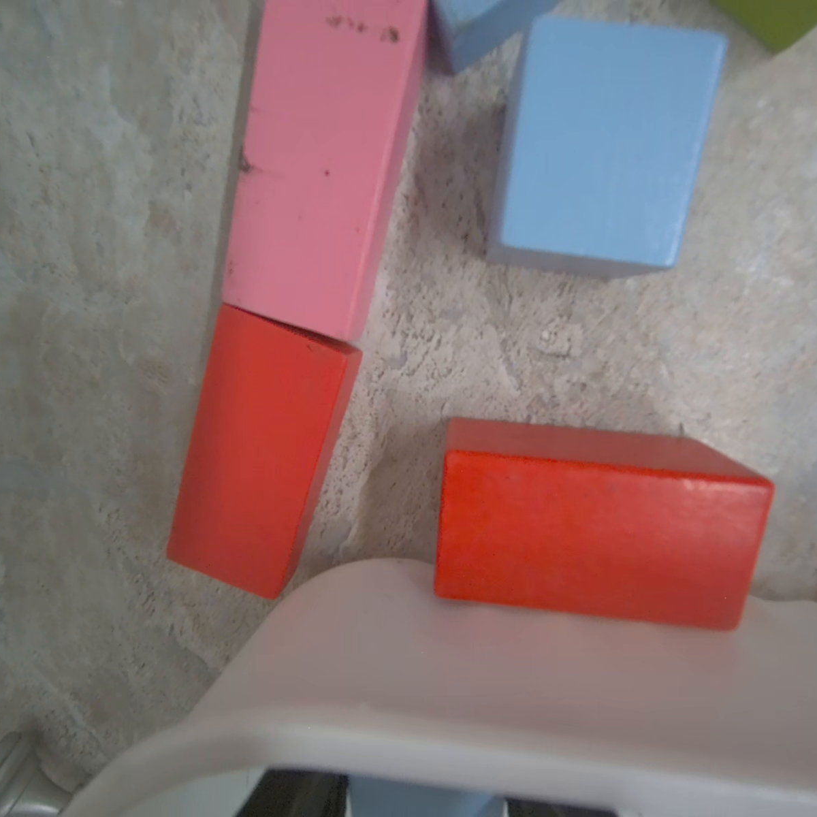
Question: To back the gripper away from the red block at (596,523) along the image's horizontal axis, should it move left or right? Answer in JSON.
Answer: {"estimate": "left"}

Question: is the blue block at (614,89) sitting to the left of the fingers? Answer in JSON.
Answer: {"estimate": false}

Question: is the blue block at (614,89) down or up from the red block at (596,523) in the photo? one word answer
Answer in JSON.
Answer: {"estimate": "up"}

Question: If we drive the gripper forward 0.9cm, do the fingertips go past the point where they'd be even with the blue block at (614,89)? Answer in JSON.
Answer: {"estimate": false}

